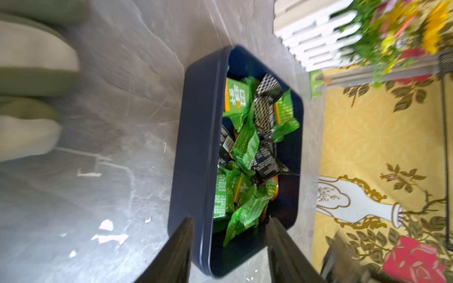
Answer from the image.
Which way to the dark blue storage box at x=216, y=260 from the tool tip, left or right?
=> Left
The dark blue storage box: how far in front of the fingers, along the direction the hand points?
=> 0.7 inches
